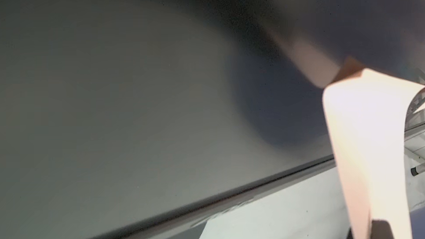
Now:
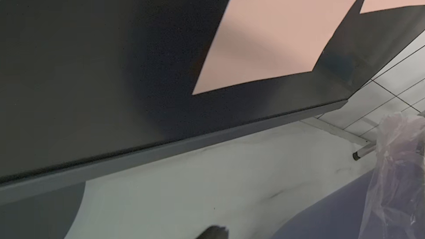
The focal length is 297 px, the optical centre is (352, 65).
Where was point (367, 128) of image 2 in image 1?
[422, 144]
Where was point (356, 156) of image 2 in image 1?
[414, 172]
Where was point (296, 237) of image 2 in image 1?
out of view
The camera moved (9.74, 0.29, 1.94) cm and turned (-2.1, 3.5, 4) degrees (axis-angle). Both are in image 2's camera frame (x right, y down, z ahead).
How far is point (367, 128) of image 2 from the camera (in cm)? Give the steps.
Same point in image 1: (422, 144)
Lens distortion: small, but non-square pixels can throw off triangulation
Depth: about 68.0 cm
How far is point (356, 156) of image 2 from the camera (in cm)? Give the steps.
Same point in image 1: (414, 172)
Lens distortion: small, but non-square pixels can throw off triangulation
Depth: about 61.4 cm
